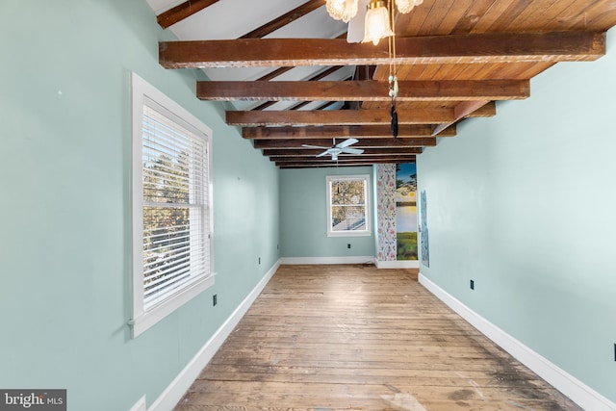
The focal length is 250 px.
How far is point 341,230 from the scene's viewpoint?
673 cm

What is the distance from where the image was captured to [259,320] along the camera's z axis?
10.9 ft

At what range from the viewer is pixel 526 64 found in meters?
2.03

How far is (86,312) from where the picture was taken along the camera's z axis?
3.83 ft

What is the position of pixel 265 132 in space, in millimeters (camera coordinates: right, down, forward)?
(-614, -1048, 3590)

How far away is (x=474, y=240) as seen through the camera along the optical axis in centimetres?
314

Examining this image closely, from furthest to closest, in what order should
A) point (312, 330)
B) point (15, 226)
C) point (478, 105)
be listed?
point (312, 330) > point (478, 105) > point (15, 226)

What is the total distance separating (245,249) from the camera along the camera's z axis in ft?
12.1

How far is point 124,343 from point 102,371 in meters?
0.16

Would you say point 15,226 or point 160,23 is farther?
point 160,23

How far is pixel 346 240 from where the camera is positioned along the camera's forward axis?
669 cm

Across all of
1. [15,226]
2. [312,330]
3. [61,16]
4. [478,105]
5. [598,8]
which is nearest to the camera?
[15,226]

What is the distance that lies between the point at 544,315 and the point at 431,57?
233 cm

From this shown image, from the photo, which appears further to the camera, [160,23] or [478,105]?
[478,105]

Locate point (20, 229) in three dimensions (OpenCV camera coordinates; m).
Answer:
(-1.06, 0.09, 0.93)

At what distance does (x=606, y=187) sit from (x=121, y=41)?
10.4 ft

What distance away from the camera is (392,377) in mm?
2166

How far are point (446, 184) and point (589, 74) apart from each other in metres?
2.14

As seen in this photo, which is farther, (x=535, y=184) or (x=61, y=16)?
(x=535, y=184)

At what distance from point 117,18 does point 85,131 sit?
72 cm

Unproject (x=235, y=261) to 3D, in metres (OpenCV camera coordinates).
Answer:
(-0.93, 0.72, 3.22)

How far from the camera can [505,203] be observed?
8.50 feet

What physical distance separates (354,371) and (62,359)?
2.07m
